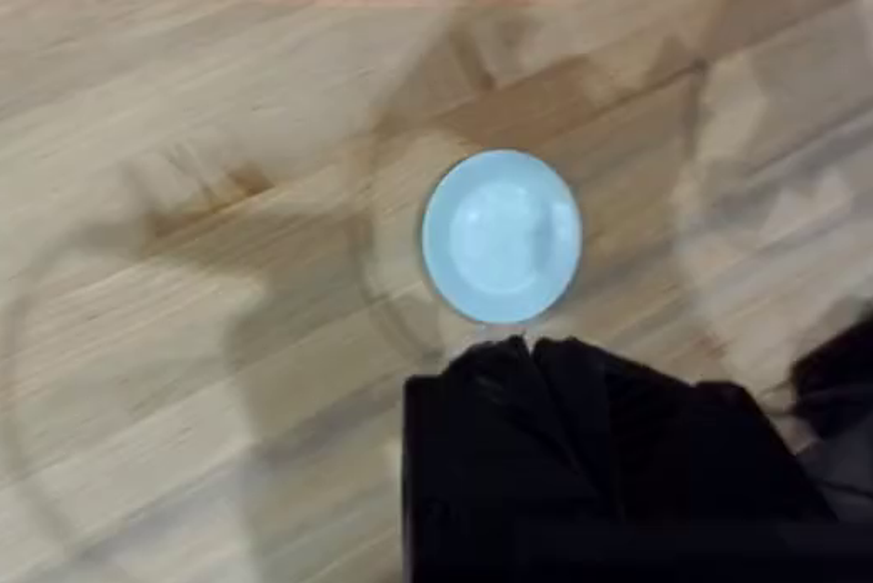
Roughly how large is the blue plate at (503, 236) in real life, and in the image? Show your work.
True size ≈ 11.7 cm
Edges: (500, 149), (500, 324)
Apparent size = 324 - 149 = 175 px
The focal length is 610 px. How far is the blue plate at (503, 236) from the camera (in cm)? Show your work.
Distance from the camera = focal length × true size / apparent size = 610 × 11.7 / 175 = 40.8 cm
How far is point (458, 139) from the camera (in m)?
0.405
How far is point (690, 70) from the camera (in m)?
0.449
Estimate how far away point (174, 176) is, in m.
0.359
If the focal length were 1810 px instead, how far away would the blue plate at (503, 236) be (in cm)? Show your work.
Distance from the camera = focal length × true size / apparent size = 1810 × 11.7 / 175 = 121.0 cm
